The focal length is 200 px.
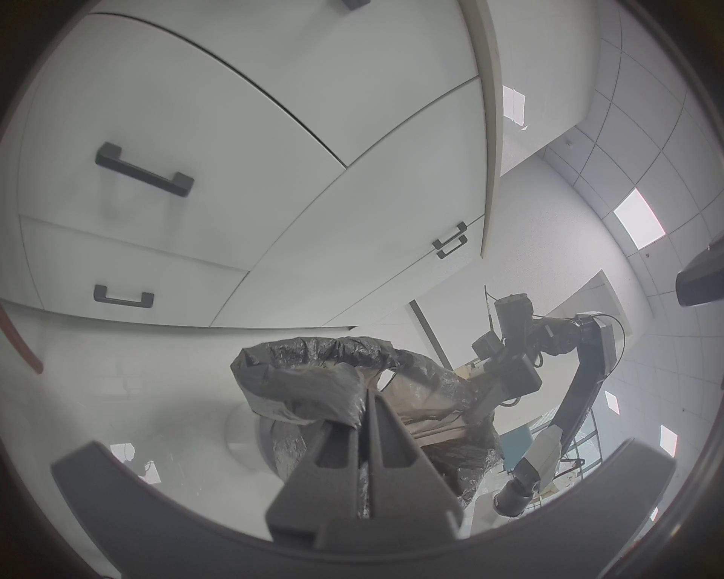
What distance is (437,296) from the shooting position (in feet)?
7.58

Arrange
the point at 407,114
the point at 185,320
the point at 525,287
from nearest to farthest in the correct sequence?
the point at 407,114, the point at 185,320, the point at 525,287

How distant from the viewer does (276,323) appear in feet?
1.77

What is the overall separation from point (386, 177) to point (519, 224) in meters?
2.54

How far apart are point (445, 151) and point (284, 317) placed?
1.740 ft

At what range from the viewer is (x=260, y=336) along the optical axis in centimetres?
61.3

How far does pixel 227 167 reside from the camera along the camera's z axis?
6.06 inches

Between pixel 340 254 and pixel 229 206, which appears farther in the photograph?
pixel 340 254

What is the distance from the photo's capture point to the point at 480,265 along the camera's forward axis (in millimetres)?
2064

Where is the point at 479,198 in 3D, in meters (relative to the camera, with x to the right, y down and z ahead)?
(0.276, -0.217, 0.394)

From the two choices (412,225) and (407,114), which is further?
(412,225)

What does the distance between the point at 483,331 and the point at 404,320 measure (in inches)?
37.24

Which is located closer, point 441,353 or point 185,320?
point 185,320

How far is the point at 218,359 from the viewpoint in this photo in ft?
1.49

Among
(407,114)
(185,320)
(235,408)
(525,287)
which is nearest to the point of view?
(407,114)

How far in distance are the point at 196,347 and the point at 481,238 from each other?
95.8 cm

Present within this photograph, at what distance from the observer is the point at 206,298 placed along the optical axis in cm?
30.5

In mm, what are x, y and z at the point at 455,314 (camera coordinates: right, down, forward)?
(1109, 292, 2182)

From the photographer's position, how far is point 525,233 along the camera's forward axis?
184.7 centimetres

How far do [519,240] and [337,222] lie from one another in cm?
250.5

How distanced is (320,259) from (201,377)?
43.6 centimetres

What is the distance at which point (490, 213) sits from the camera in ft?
1.48

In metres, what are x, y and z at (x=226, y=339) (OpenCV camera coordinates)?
(-0.407, 0.147, 0.505)
